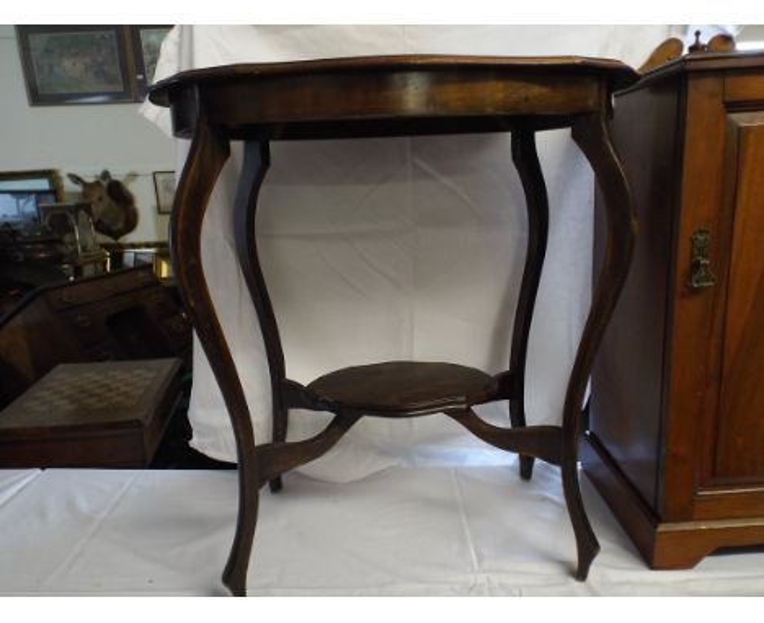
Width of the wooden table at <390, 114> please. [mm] 613 mm.
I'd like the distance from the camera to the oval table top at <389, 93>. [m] 1.005 m.
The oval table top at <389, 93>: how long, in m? 0.615 m.
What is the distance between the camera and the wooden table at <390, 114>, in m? 1.010 m.
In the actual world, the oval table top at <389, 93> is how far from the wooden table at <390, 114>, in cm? 2.6 cm.
